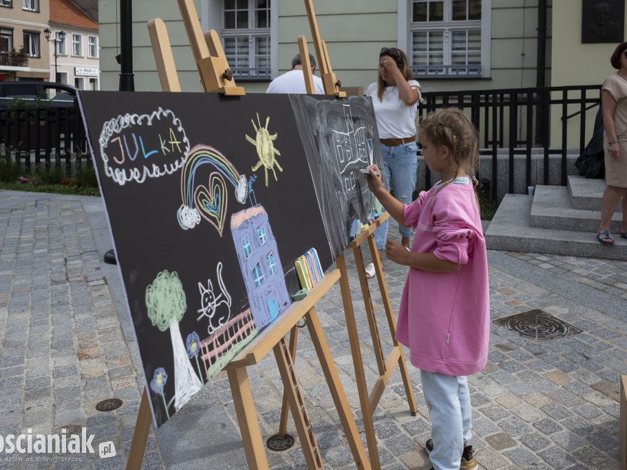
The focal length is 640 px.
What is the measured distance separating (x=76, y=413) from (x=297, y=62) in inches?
181

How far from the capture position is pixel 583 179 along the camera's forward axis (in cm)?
840

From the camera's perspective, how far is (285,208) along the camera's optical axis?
2394 millimetres

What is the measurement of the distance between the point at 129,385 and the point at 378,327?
6.21 feet

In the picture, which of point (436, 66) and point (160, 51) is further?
point (436, 66)

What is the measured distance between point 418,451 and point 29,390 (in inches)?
89.6

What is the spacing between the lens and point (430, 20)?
1176 cm

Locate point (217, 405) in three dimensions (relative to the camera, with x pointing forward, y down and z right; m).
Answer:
(3.58, 0.96, -0.54)

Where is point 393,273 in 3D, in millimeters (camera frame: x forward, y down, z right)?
(6233, 378, 783)

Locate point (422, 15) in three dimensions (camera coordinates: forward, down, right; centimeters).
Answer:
(1182, -409, 202)

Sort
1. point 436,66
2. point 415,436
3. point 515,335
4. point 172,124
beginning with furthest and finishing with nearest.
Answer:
point 436,66, point 515,335, point 415,436, point 172,124

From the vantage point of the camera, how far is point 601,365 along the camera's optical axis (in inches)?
158

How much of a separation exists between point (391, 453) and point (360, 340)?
1.51 meters

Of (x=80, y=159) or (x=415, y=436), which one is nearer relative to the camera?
(x=415, y=436)

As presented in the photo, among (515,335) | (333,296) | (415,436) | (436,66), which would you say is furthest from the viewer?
(436,66)

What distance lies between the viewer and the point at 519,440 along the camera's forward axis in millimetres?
3146

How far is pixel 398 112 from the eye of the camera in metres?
5.91

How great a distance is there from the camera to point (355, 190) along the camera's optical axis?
11.1 ft

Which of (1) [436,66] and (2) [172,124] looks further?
(1) [436,66]

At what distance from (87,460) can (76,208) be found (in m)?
7.53

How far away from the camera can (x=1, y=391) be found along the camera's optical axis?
3744 mm

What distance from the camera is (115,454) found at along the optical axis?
3.05m

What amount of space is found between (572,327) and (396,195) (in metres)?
2.19
